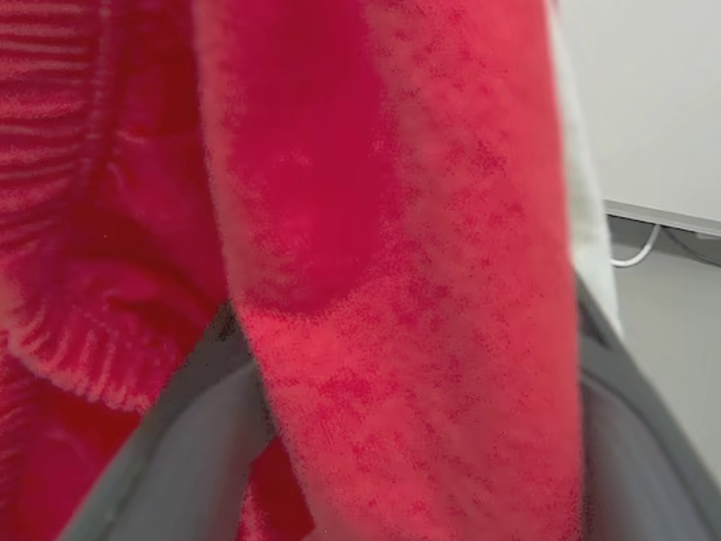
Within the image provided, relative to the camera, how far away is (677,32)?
582mm

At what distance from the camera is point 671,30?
58.5cm

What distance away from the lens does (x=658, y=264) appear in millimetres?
774

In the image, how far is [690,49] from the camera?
58.9 cm

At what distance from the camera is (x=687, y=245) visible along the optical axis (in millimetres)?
786

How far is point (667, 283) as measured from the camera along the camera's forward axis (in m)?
0.754

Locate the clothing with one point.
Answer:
(314,138)

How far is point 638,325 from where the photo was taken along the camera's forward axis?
2.357 ft

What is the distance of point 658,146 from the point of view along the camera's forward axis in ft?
2.204
